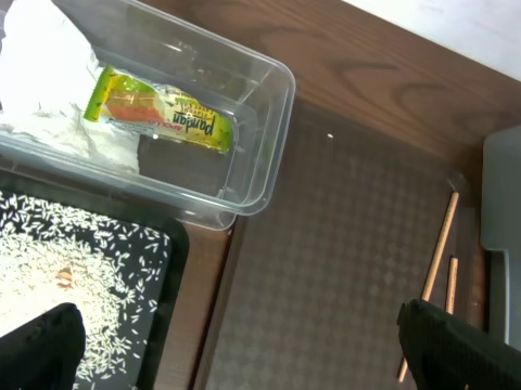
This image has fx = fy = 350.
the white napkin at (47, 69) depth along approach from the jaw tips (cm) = 24.5
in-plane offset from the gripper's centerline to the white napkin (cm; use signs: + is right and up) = [-16.4, +3.8]
